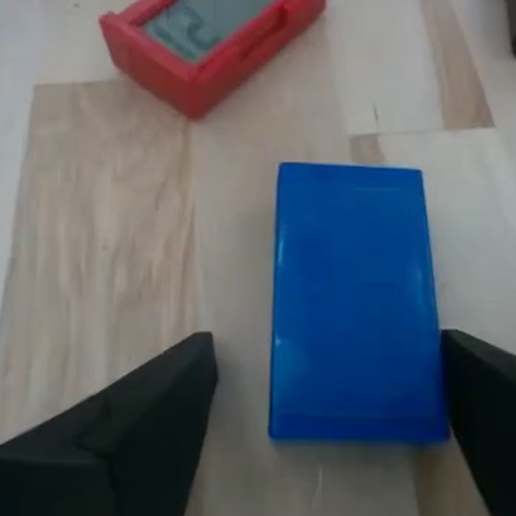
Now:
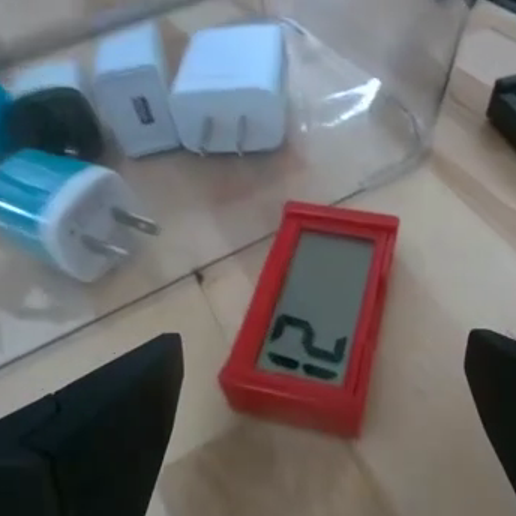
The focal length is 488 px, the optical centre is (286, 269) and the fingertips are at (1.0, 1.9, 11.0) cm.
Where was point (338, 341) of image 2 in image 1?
[214, 38]
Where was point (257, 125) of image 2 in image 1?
out of view
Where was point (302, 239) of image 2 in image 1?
out of view
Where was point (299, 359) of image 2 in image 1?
[177, 38]
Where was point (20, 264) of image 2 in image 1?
out of view
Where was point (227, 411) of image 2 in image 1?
[113, 67]
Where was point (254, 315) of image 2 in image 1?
out of view
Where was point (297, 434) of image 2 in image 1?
[156, 102]
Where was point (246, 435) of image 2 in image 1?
[119, 88]
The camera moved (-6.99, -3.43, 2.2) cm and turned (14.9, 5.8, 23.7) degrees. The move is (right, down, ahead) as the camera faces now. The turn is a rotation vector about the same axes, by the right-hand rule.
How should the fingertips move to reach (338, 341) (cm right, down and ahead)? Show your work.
Match in image 1: (214, 38)
Lens distortion: small
Without the rotation = (214, 38) rotated by (-14.9, -5.8, -23.7) degrees = (112, 226)
Parallax in x = 112 - 338 = -226 px
Pixels from centre = 112 - 286 = -174 px
Depth = (focal length × move right - pixels from centre × move ahead) / parallax = (488 × (-6.99) - (-174) × 2.2) / (-226) = (-3411.12 - (-382.8)) / (-226) = -3028.32 / (-226) = 13.4 cm
Right of the camera = (x - centre x) × depth / focal length = (338 - 286) × 13.4 / 488 = 1.4 cm
Down from the camera = (y - centre y) × depth / focal length = (341 - 269) × 13.4 / 488 = 2.0 cm
Offset = (right, down, depth) - fingertips = (1.4, 2.0, 13.4) - (1.0, 1.9, 11.0) = (0.4, 0.1, 2.4) cm
Between the fingers? no
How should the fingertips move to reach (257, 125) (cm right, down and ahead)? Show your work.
Match in image 1: out of view, so can't triangulate
Estimated depth ≈ 20.3 cm
Right of the camera = (x - centre x) × depth / focal length = (257 - 286) × 20.3 / 488 = -1.2 cm
Down from the camera = (y - centre y) × depth / focal length = (125 - 269) × 20.3 / 488 = -6.0 cm
Offset = (right, down, depth) - fingertips = (-1.2, -6.0, 20.3) - (1.0, 1.9, 11.0) = (-2.2, -7.9, 9.3) cm
Between the fingers? no
